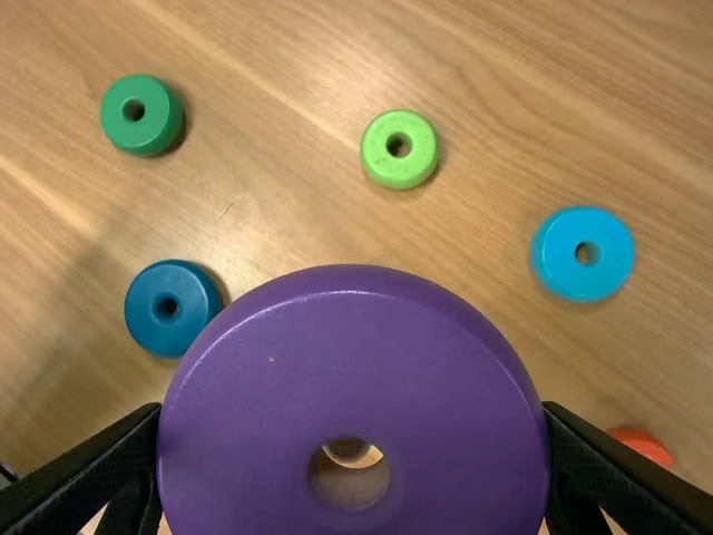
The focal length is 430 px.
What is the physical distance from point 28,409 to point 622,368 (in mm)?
425

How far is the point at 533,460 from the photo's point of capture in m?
0.07

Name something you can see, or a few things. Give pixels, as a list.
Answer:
- purple ring [256, 412]

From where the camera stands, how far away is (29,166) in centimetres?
33.0

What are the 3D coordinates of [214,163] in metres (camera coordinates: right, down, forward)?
(-0.099, -0.078, 0.317)

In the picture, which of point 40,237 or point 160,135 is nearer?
point 160,135

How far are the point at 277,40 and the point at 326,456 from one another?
1.021 ft

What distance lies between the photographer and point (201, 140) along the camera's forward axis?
31.9 cm

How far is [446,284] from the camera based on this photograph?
0.30 m

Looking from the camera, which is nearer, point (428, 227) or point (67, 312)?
point (428, 227)

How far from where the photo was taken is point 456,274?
0.30 metres

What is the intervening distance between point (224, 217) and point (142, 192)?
6.7 cm

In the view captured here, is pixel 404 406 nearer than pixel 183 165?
Yes

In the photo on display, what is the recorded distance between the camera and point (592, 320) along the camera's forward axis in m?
0.29

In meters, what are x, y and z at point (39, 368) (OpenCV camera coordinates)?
(-0.233, 0.074, 0.321)

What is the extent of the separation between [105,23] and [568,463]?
1.341ft

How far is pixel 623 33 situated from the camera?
29.4 centimetres

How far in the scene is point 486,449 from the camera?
3.17 inches
